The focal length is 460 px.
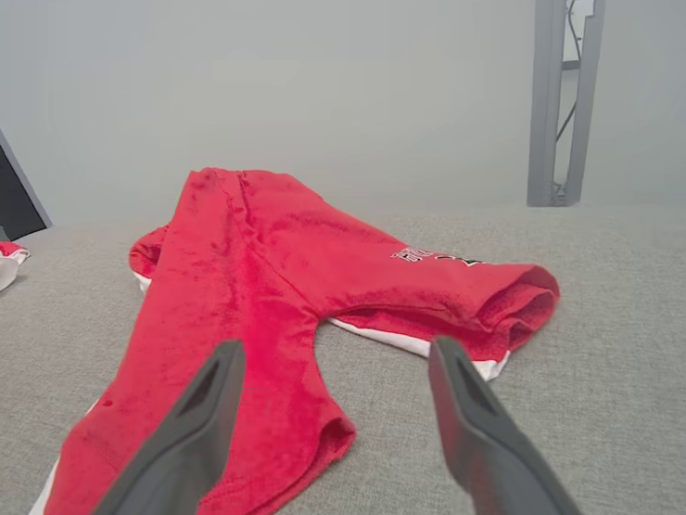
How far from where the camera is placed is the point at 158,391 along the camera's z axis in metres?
0.201

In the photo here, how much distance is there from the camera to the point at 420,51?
61.3cm

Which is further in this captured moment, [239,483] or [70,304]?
[70,304]

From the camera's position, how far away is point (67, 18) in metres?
0.737

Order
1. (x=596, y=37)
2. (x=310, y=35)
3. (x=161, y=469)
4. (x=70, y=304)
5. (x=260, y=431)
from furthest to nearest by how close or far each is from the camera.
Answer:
(x=310, y=35) → (x=596, y=37) → (x=70, y=304) → (x=260, y=431) → (x=161, y=469)

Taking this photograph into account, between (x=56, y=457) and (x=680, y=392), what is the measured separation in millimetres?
289

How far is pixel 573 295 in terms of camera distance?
25.5 cm

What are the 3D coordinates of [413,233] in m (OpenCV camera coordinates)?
(0.055, -0.018, 0.366)

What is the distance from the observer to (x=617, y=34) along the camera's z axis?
54.6cm

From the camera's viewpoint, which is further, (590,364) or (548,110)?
(548,110)

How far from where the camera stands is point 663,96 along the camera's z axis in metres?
0.558

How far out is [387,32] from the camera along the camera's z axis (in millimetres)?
614

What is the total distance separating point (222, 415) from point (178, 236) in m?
0.239

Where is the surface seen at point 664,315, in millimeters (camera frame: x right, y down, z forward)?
(161, 29, 229)

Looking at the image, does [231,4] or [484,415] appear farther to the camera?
[231,4]

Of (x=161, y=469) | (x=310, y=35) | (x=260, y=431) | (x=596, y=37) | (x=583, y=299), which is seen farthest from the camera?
(x=310, y=35)

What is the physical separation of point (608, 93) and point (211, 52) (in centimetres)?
53.1

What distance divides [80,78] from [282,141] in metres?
0.368

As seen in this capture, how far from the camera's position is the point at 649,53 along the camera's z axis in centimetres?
54.4

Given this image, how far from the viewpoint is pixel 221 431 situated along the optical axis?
0.267ft

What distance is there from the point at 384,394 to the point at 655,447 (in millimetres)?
107

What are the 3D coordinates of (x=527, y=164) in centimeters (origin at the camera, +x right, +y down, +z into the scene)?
(24.7, -12.3, 64.1)

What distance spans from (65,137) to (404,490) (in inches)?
36.51
